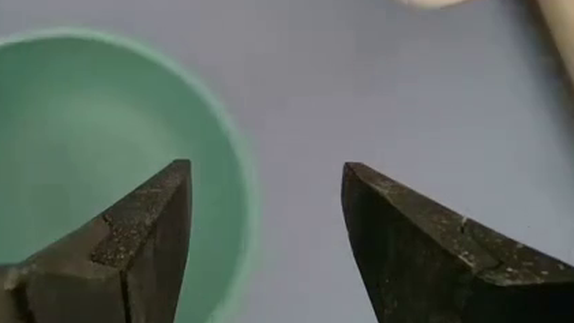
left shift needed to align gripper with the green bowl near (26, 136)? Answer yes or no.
yes
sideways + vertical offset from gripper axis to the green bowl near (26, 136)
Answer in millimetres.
Left 112 mm / down 38 mm.
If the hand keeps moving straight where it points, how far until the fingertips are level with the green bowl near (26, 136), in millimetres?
Approx. 106 mm.
